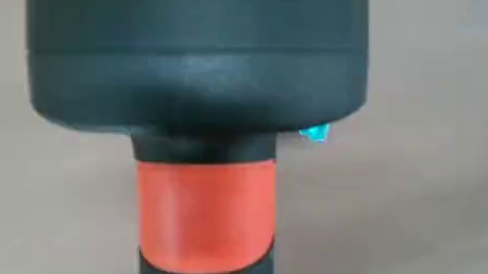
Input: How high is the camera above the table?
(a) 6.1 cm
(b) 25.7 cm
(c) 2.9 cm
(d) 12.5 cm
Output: b
